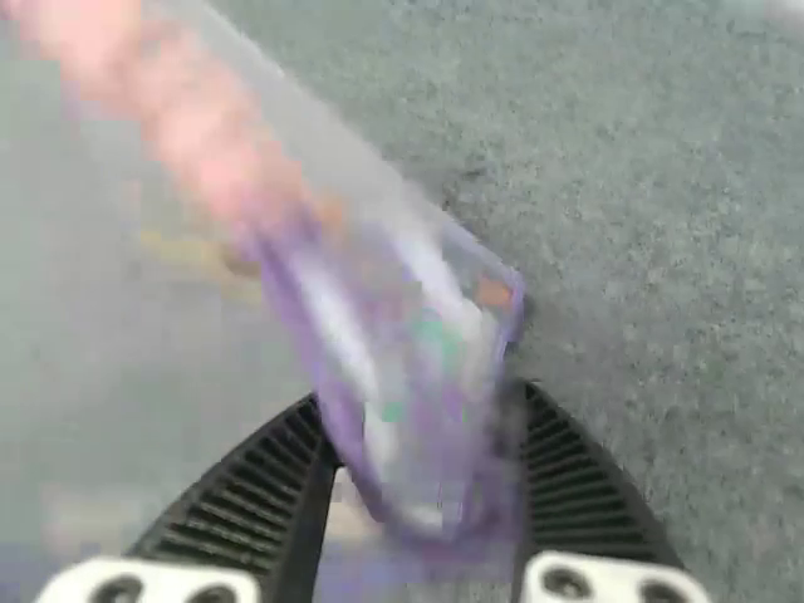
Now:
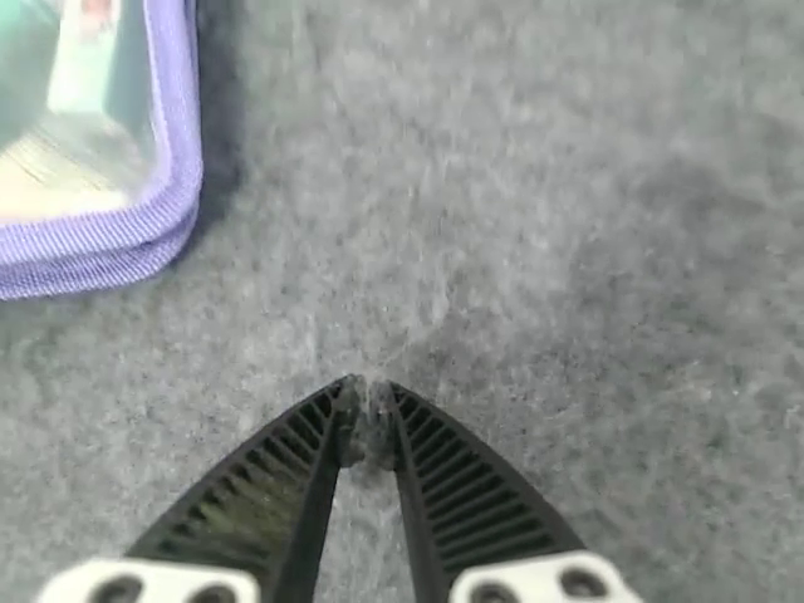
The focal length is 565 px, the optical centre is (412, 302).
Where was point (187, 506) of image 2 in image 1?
on the gripper
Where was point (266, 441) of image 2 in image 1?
on the gripper
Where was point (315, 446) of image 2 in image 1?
on the gripper
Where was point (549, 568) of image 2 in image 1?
on the gripper
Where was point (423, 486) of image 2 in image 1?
on the gripper
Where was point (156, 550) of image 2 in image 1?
on the gripper
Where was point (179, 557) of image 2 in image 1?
on the gripper
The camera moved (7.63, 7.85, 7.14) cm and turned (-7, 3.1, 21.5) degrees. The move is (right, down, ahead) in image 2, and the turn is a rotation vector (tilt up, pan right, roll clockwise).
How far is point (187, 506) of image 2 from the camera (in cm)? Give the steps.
Match in image 1: it moves with the camera, so can't triangulate
Depth ≈ 8.8 cm
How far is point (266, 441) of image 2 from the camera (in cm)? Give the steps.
Match in image 1: it moves with the camera, so can't triangulate
Depth ≈ 10.8 cm
